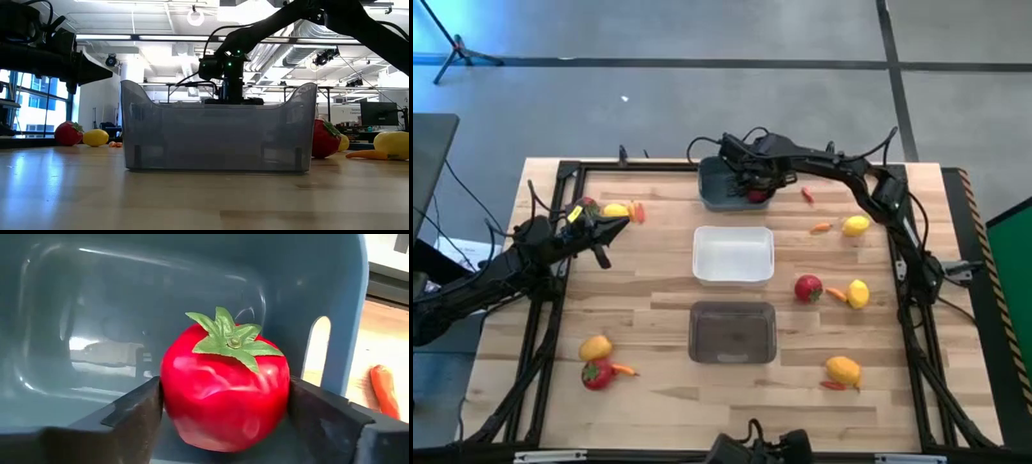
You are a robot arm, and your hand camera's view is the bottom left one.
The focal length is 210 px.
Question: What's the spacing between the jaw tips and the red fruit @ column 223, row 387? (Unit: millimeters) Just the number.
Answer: 23

